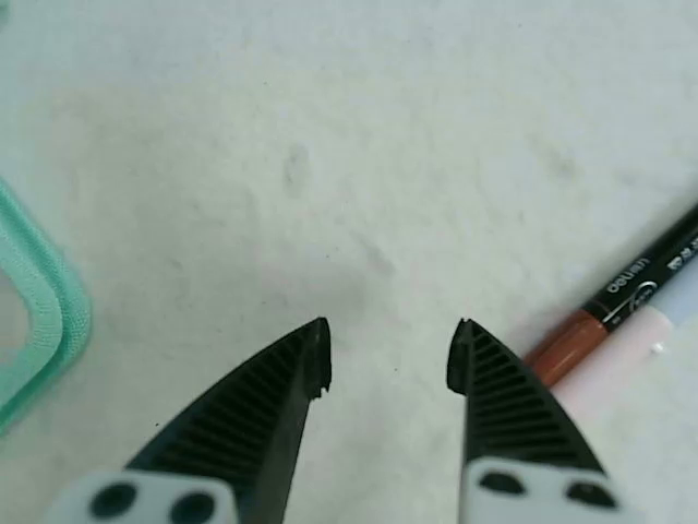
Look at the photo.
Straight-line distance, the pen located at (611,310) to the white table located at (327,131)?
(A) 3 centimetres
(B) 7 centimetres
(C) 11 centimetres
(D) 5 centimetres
(C)
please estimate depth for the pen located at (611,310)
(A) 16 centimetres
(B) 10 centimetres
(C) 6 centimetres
(A)
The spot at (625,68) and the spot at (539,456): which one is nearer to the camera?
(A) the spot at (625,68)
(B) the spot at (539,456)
(B)
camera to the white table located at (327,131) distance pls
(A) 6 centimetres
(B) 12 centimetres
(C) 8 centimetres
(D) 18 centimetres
(D)
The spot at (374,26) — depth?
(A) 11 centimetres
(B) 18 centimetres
(B)
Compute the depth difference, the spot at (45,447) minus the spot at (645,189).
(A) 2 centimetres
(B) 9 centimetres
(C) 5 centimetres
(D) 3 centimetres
(D)
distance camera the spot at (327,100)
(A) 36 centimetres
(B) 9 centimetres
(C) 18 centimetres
(C)
